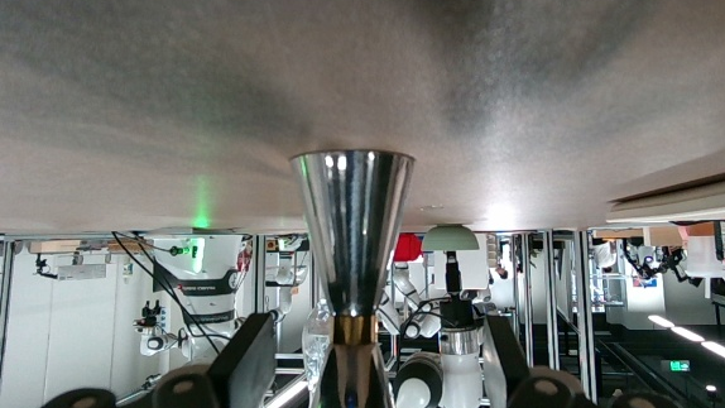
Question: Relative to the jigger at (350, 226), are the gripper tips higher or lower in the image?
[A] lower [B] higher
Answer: [A] lower

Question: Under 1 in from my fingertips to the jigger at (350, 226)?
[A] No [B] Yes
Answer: [A] No

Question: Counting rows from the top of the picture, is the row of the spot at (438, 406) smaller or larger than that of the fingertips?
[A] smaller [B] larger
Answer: [B] larger

